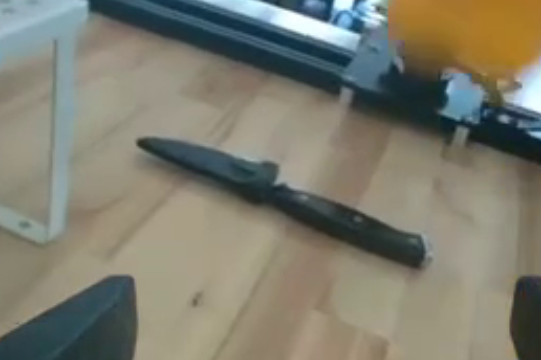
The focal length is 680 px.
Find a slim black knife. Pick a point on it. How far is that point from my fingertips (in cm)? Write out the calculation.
Where the fingertips would meet: at (338, 307), depth ≈ 11.0 cm
Slim black knife: at (244, 174), depth ≈ 45.1 cm
Ahead = object depth − fingertip depth = 45.1 − 11.0 = 34.1 cm
Right of the fingertips ≈ -3.0 cm
Down from the fingertips ≈ -2.8 cm
Distance = √(ahead² + right² + down²) = √(34.1² + (-3.0)² + (-2.8)²) = 34.3 cm
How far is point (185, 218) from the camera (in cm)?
41.7
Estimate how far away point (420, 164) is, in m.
0.548
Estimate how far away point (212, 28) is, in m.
0.650
